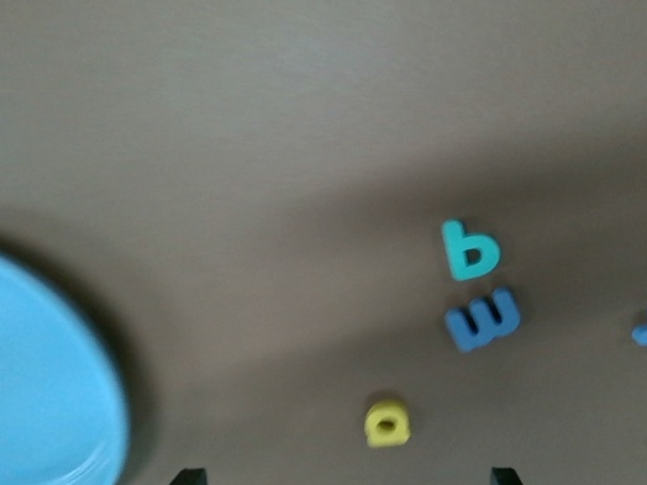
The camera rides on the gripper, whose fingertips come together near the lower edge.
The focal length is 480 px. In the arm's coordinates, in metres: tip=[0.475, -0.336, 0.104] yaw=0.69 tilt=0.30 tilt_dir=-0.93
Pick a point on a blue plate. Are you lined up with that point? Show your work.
Blue plate: pixel (53, 409)
Going straight down, the gripper lands at: (363, 335)
Offset right in the image ≈ -0.180 m
Offset up in the image ≈ -0.039 m
Image right, in the arm's axes = (cos(yaw), sin(yaw)) = (cos(0.69), sin(0.69)) = (0.771, 0.637)
Image up, in the arm's axes = (-sin(yaw), cos(yaw)) = (-0.637, 0.771)
Move = offset right × image right + offset up × image up = -0.180 × (0.771, 0.637) + (-0.039) × (-0.637, 0.771) = (-0.114, -0.145) m
Goal = tip + move = (0.475, -0.336) + (-0.114, -0.145) = (0.361, -0.481) m
Distance to move = √((-0.114)² + (-0.145)²) = 0.184 m
Lined up (within 0.02 m)? 0.184 ≥ 0.02, so no
